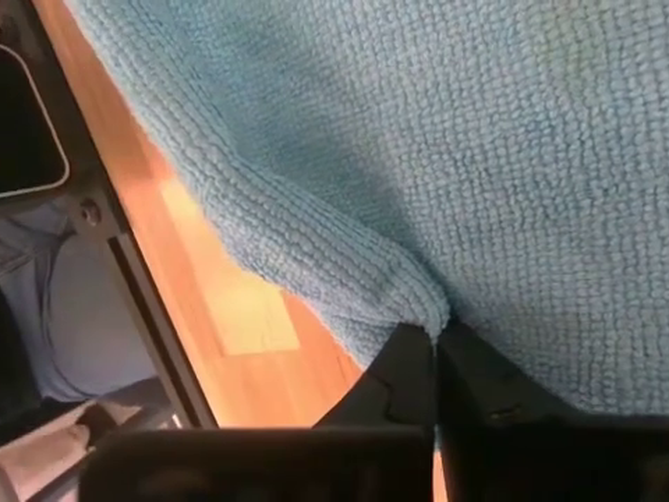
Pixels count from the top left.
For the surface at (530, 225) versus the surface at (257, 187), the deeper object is the surface at (257, 187).
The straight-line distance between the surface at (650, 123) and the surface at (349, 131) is 60 millimetres.
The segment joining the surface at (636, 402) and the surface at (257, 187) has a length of 97 millimetres.
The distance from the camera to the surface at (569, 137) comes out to 78 millimetres.
